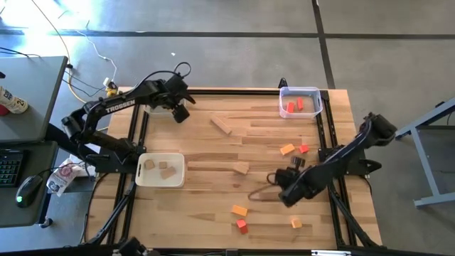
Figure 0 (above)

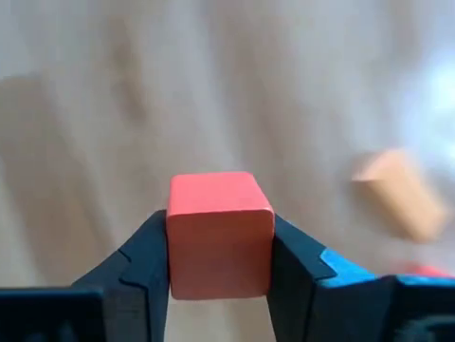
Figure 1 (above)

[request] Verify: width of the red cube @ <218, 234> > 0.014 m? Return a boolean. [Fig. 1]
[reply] True
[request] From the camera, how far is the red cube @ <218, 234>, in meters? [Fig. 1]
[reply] 0.083
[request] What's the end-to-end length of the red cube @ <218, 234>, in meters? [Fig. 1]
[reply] 0.041
